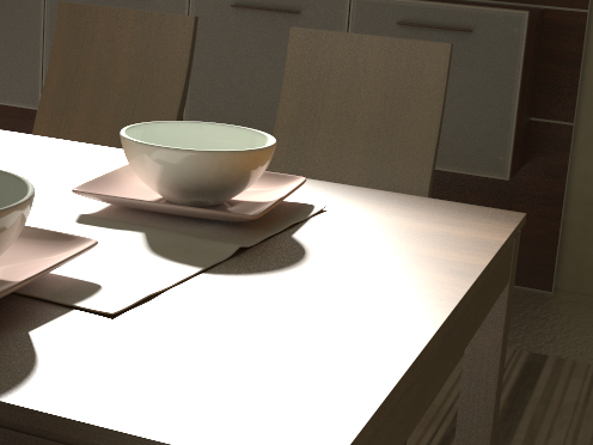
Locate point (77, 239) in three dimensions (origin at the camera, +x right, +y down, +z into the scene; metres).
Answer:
(-0.26, 0.02, 1.28)

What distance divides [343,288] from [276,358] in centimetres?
24

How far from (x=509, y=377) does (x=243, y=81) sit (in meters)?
1.45

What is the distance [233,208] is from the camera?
1573 millimetres

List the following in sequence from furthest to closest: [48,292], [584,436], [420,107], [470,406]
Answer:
[584,436] → [420,107] → [470,406] → [48,292]

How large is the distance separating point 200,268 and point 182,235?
13cm

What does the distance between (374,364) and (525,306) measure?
2791 millimetres

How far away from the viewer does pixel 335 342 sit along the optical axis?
3.68 feet

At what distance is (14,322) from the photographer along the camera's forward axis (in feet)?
3.64

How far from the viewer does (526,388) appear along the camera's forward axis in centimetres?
305

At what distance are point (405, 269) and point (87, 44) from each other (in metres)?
1.30

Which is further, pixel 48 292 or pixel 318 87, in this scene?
pixel 318 87

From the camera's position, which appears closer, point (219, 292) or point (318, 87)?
point (219, 292)

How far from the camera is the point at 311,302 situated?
4.06 feet

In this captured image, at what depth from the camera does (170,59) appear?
2.36 metres

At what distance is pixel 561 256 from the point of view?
3.93 m

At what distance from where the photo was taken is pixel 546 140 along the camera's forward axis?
3.82m

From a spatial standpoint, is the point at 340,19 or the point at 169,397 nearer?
the point at 169,397

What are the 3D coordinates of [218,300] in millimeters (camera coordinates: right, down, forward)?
(-89, 89, 1220)

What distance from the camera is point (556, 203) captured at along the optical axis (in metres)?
3.86

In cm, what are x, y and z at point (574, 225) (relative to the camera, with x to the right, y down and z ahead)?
(102, 1, 389)

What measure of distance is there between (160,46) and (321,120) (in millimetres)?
419

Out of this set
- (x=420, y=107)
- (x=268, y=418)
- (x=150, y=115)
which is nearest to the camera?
(x=268, y=418)
